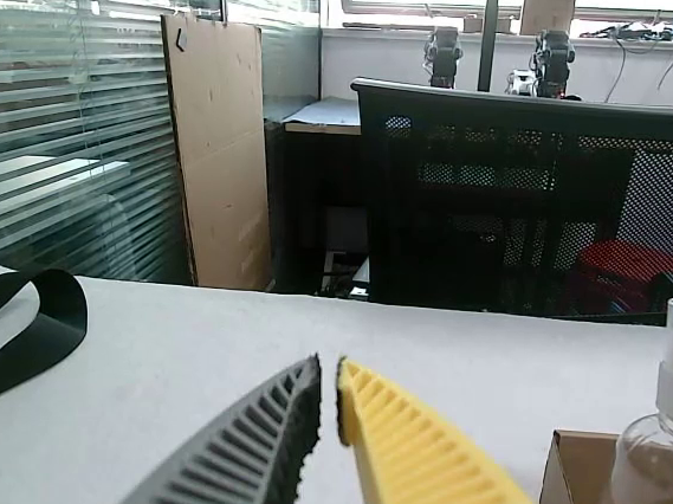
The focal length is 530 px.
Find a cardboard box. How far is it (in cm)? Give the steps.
Pixel: (549, 0)
Edges: (523, 6), (574, 9)
Size in pixels = √((574 − 523)² + (9 − 6)²) = 51 px
Actual size ≈ 14.8 cm
Distance = focal length × actual size ÷ size in pixels = 530 × 14.8 ÷ 51 = 153.8 cm
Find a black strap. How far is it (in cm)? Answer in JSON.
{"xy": [47, 341], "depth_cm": 41.8}
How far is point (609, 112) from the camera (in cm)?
61.9
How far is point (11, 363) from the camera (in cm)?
39.2
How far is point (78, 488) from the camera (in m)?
0.316
